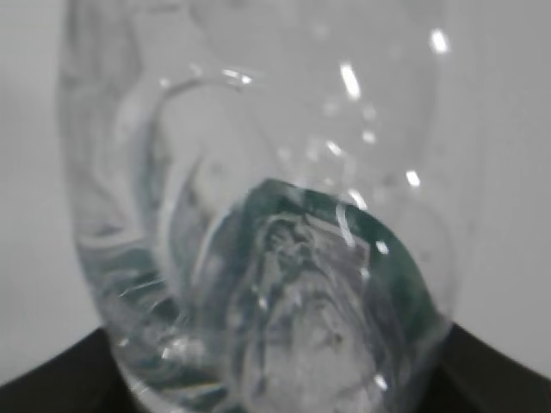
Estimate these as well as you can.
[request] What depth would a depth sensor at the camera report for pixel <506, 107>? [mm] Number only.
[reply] 328
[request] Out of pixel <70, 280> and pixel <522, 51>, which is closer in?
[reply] pixel <70, 280>
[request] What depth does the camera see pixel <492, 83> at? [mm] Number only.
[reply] 335
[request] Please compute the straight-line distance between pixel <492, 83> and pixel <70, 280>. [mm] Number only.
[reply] 337
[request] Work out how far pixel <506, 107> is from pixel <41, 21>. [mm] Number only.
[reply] 370
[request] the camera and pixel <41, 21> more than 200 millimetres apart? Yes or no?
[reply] Yes
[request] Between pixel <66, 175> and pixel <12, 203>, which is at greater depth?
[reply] pixel <66, 175>
